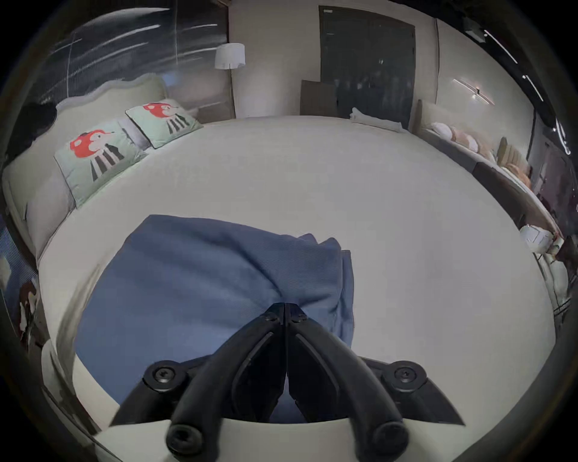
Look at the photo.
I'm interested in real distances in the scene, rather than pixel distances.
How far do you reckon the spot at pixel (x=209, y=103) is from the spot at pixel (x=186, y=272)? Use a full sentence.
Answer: The Euclidean distance from the spot at pixel (x=209, y=103) to the spot at pixel (x=186, y=272) measures 97.2 inches.
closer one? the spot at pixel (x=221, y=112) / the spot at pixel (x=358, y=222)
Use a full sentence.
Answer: Looking at the spot at pixel (x=221, y=112) and the spot at pixel (x=358, y=222), what sits nearer the lens is the spot at pixel (x=358, y=222).
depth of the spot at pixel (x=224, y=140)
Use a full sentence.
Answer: Seen from the camera, the spot at pixel (x=224, y=140) lies at a depth of 20.5 inches.
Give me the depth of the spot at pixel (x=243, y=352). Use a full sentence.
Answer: From where the picture was taken, the spot at pixel (x=243, y=352) is about 2.4 inches away.
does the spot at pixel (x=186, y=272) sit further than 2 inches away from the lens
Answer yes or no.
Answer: Yes
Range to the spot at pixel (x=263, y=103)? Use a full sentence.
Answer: The spot at pixel (x=263, y=103) has a depth from the camera of 82.3 inches.
